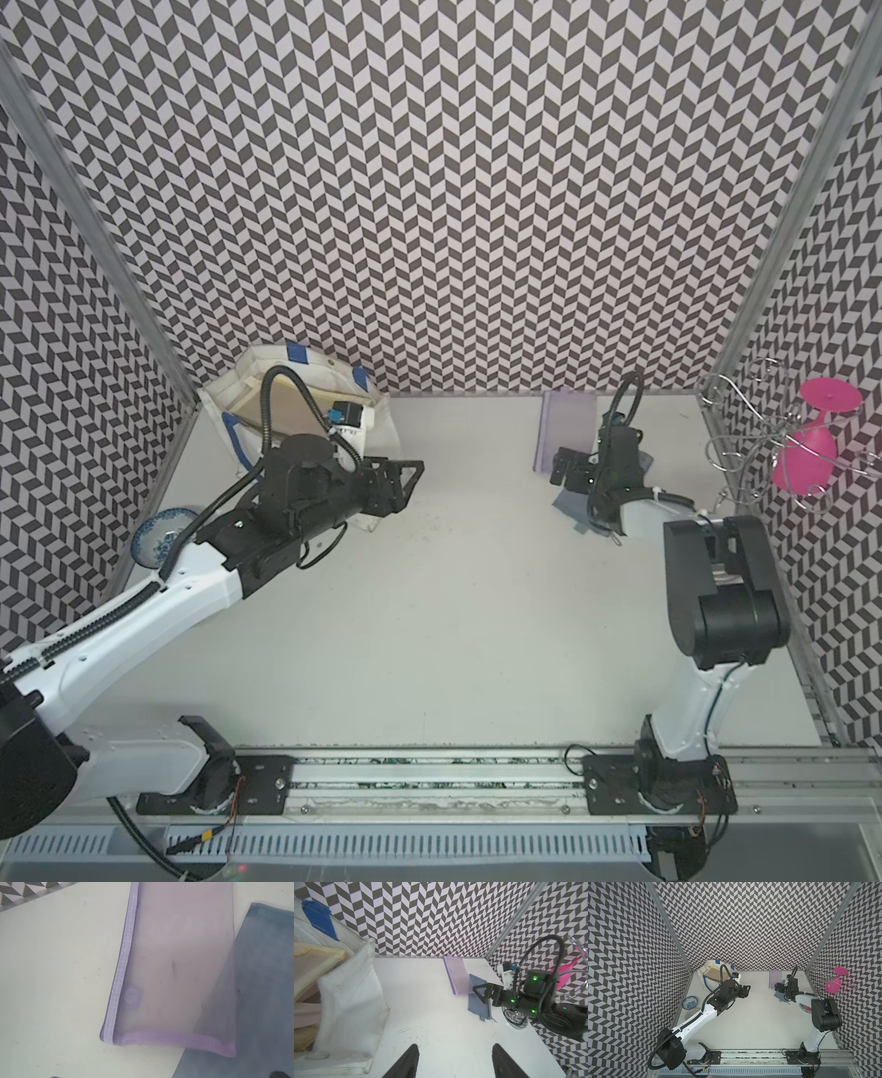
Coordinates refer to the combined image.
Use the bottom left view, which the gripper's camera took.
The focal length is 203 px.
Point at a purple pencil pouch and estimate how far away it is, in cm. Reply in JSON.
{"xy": [174, 944], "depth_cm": 20.6}
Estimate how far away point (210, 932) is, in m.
0.198
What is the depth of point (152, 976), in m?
0.200
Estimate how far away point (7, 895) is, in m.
0.352
